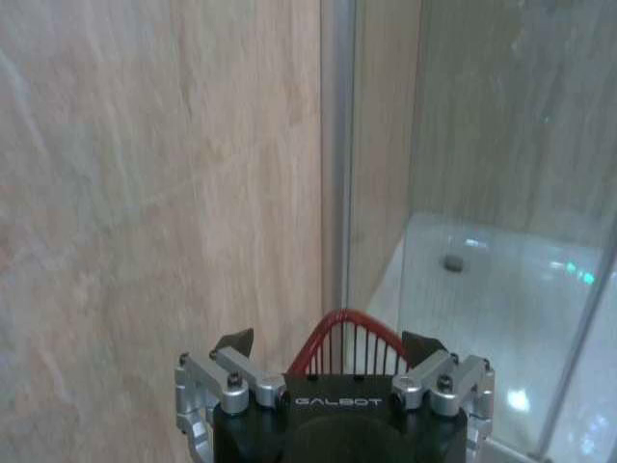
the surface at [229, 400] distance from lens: 11.8 centimetres
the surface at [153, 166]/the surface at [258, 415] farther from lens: the surface at [153, 166]
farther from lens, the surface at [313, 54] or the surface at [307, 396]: the surface at [313, 54]
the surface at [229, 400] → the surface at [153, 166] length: 19.2 centimetres
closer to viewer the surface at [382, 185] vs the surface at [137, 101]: the surface at [137, 101]
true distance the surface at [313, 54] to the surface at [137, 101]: 25.9 centimetres
